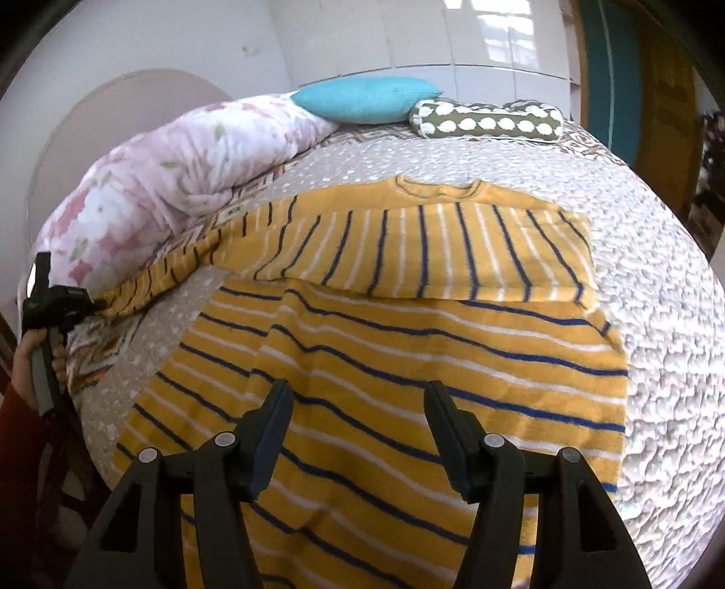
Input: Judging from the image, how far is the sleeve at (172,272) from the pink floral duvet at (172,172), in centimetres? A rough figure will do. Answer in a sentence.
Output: The Euclidean distance from the sleeve at (172,272) to the pink floral duvet at (172,172) measures 25 cm.
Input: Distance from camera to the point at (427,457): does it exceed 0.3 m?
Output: No
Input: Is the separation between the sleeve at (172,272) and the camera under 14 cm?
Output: No
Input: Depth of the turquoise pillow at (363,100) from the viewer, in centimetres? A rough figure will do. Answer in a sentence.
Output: The turquoise pillow at (363,100) sits 61 cm from the camera.
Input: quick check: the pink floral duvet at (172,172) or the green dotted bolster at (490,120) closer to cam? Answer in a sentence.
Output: Between the pink floral duvet at (172,172) and the green dotted bolster at (490,120), the lens is nearest to the pink floral duvet.
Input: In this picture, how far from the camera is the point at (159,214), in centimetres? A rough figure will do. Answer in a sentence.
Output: From the lens, the point at (159,214) is about 45 cm away.
